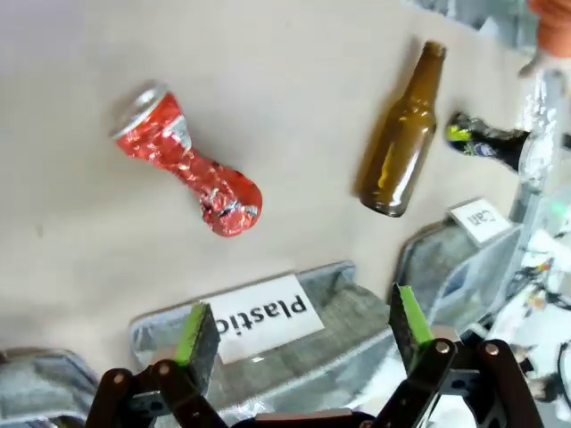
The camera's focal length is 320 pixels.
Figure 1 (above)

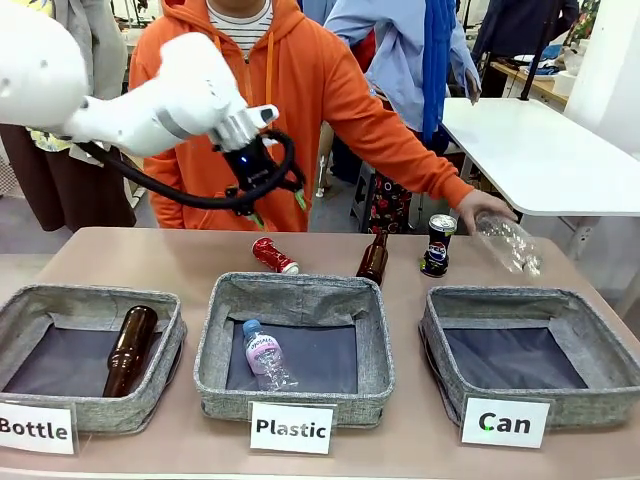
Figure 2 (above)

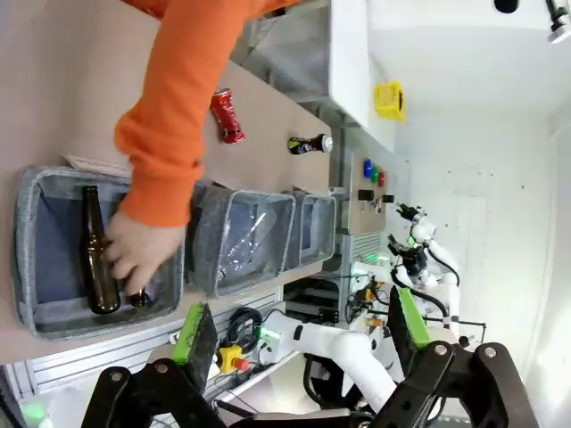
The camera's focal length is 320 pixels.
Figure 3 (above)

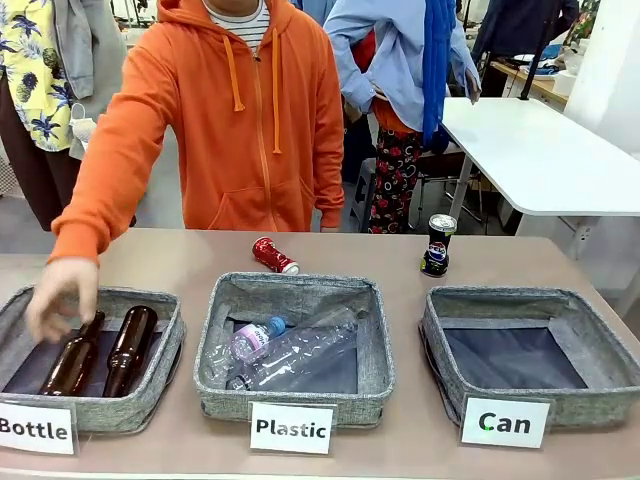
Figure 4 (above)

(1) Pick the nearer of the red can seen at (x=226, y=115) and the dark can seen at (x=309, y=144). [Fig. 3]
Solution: the red can
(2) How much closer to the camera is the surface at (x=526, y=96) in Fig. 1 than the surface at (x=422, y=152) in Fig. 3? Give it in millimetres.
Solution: 3069 millimeters
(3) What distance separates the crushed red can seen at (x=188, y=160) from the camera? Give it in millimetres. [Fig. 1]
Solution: 204 millimeters
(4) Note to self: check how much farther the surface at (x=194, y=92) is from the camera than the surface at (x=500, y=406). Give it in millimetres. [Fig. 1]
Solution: 162 millimeters
